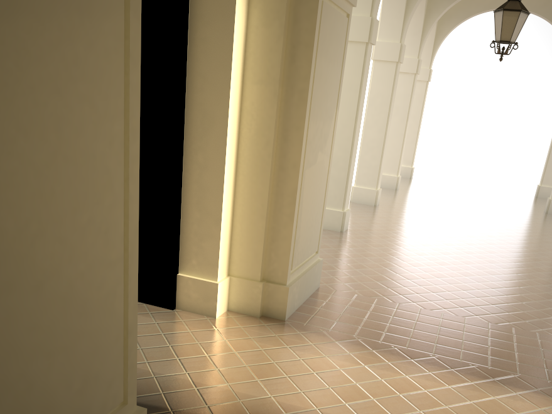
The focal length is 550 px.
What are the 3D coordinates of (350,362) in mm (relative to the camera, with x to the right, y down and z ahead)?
(765, 1589, 5481)

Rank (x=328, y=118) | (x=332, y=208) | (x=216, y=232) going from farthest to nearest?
(x=332, y=208) > (x=328, y=118) > (x=216, y=232)

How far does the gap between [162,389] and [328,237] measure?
21.9 ft

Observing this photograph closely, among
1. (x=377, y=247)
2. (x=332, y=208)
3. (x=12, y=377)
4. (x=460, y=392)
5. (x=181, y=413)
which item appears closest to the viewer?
(x=12, y=377)

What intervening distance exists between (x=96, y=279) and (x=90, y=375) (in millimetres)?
555

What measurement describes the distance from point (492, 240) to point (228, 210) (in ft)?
26.4

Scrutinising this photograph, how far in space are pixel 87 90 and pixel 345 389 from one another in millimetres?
3454

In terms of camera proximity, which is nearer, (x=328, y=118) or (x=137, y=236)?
(x=137, y=236)

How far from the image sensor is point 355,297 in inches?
296

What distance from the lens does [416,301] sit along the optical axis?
25.0 ft

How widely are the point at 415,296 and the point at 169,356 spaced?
4006mm

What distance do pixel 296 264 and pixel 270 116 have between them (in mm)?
1752

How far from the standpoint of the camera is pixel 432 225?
13168 millimetres

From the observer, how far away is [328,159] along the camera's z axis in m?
7.25

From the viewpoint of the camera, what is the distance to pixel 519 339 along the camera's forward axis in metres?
6.58

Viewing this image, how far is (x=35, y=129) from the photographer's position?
246cm

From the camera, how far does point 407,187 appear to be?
63.8 feet

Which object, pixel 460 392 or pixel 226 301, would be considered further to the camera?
pixel 226 301

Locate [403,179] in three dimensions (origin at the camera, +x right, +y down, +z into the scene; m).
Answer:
(4.92, -1.03, 21.68)

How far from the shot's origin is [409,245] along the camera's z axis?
10.9 m

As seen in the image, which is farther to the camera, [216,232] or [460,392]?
[216,232]

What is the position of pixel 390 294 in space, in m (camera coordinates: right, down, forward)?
(1.65, 1.24, 7.80)

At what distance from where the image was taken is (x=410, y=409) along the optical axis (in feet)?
15.3
